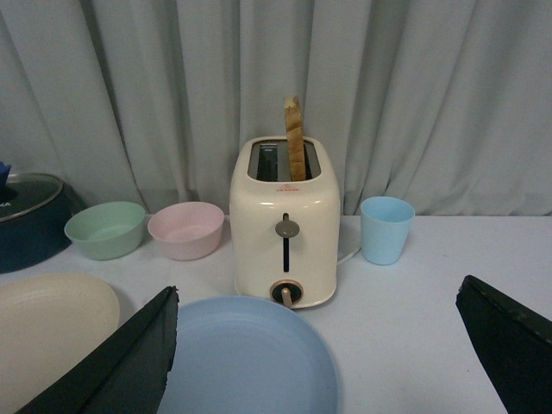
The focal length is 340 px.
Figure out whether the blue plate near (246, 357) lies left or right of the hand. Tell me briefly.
Going by the photo, left.

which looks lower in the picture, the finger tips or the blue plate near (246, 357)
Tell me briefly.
The blue plate near (246, 357) is lower in the picture.

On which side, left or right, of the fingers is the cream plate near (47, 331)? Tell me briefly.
Left, judging by the image.

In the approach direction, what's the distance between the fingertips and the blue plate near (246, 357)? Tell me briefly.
Estimated 6.5 inches.

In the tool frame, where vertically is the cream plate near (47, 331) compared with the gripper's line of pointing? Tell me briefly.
A correction of 10.1 inches down.

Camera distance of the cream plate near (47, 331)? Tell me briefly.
Around 15.9 inches.

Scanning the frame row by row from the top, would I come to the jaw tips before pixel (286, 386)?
Yes.

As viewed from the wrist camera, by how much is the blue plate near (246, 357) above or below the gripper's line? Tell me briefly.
Estimate: 10.0 inches down.

